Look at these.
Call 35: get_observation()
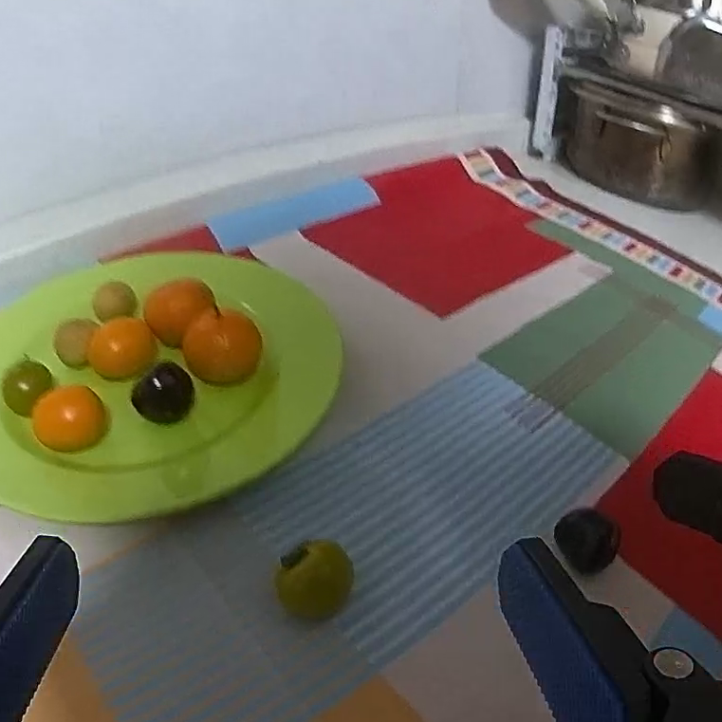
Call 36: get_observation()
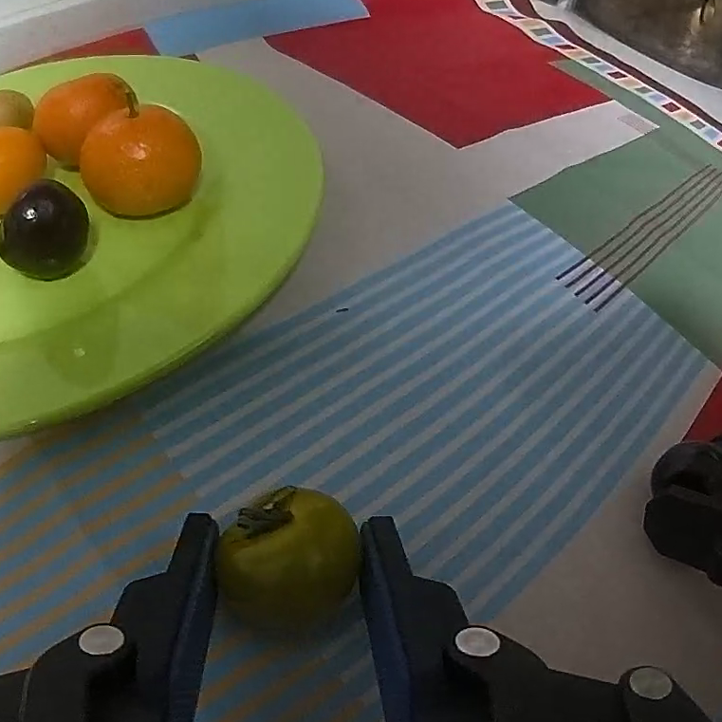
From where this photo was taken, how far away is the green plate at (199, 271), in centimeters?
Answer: Roughly 16.4cm.
